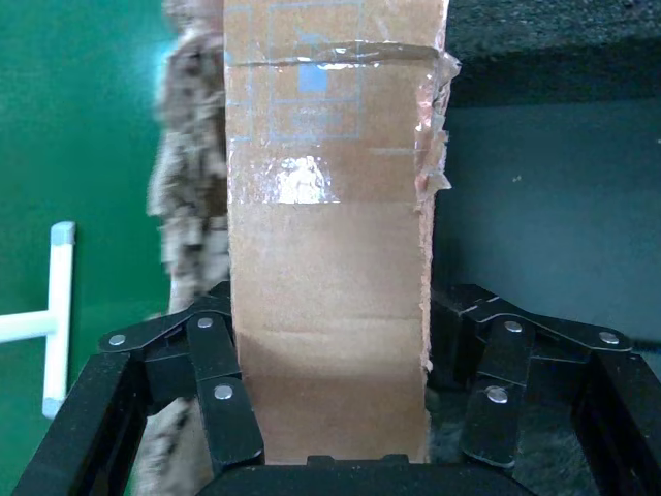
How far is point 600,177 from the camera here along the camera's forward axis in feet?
1.008

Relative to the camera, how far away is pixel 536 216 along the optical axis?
0.317 m

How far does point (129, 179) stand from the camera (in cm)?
38.3

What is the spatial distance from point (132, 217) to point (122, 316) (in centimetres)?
9.1

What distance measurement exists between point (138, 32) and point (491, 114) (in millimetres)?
291

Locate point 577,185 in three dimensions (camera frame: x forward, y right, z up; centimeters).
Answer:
(31.1, 16.5, 4.2)

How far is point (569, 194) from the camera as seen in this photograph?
31.2 cm

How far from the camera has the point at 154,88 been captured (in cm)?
37.2

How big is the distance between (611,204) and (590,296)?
6.3 centimetres

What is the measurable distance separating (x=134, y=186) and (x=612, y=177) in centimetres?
36.4

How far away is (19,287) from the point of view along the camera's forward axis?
419 millimetres

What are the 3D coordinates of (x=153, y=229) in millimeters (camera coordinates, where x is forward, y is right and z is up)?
(380, -154, 16)

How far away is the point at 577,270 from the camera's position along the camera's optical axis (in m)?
0.314

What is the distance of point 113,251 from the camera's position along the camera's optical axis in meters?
0.391
